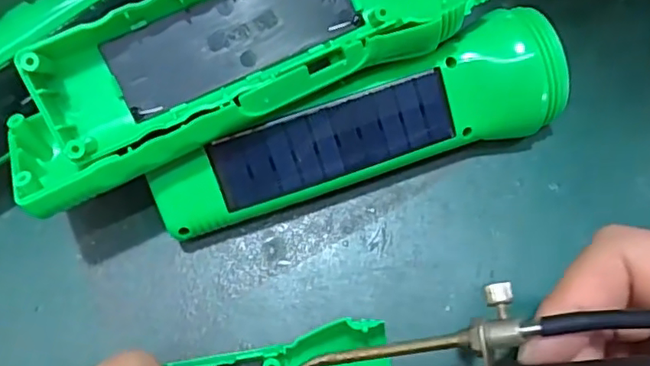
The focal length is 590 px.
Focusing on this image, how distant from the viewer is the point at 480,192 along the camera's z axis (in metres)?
0.249

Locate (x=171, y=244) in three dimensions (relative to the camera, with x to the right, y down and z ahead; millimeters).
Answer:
(-64, 25, 246)

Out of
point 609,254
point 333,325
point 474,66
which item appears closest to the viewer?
point 609,254

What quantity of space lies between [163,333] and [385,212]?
0.337 feet

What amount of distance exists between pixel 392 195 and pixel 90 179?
119 mm

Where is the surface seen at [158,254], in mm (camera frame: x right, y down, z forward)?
(-69, 30, 245)

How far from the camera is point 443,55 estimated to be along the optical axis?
22.9 centimetres

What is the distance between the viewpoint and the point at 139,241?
0.248m

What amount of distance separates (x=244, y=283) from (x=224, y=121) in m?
0.072

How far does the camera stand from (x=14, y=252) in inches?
9.68

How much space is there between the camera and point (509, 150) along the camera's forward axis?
10.03 inches

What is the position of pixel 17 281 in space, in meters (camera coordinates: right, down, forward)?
(-0.125, 0.040, 0.242)

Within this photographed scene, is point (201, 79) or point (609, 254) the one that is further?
point (201, 79)

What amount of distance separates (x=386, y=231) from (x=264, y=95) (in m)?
0.080

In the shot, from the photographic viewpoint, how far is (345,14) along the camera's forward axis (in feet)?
0.740

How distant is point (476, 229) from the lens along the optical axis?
9.65 inches

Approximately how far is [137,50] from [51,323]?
0.372ft

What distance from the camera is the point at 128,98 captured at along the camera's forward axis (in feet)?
0.723

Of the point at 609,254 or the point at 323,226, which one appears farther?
the point at 323,226

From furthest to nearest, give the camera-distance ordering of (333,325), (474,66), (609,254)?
(474,66) → (333,325) → (609,254)

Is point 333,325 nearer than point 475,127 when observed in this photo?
Yes

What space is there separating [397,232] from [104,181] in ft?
0.379

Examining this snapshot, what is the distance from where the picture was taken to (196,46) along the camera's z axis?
22.3 cm
